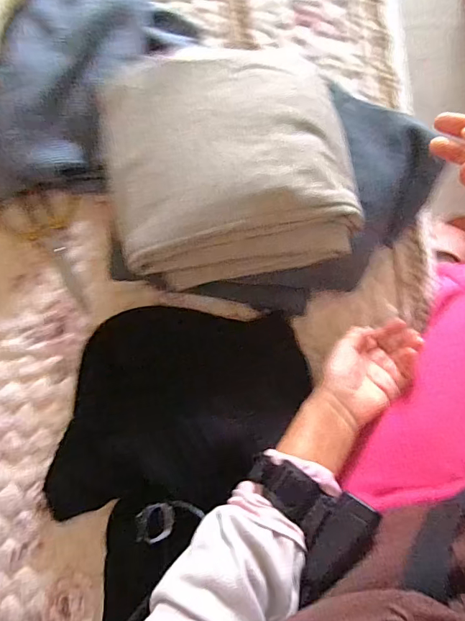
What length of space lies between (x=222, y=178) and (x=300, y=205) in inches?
3.18

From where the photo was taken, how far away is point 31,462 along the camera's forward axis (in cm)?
48.8

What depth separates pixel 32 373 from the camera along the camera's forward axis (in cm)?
50.5

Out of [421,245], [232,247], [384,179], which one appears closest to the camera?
[232,247]

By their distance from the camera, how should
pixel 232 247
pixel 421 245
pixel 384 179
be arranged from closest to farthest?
pixel 232 247 → pixel 384 179 → pixel 421 245

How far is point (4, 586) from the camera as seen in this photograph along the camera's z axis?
18.44 inches

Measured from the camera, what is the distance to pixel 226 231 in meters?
0.415

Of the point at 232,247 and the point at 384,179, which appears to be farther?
the point at 384,179

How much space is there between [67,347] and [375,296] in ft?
1.158

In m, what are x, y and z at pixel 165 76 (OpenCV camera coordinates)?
(-0.067, -0.239, 0.445)

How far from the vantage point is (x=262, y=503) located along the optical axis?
0.348 metres

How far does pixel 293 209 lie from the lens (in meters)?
0.425

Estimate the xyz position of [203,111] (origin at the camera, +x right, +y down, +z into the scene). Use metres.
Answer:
(-0.028, -0.198, 0.431)

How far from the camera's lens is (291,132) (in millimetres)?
428

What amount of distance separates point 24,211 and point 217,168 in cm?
25.9

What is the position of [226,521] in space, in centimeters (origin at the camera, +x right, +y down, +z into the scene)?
(-0.3, 16.0, 34.3)

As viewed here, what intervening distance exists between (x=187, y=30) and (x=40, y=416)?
1.650 ft

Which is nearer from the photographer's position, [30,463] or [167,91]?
[167,91]

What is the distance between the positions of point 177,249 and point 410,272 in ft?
0.909

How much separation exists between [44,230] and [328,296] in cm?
34.3

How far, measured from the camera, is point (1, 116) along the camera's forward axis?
483 mm

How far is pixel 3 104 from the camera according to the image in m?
0.483
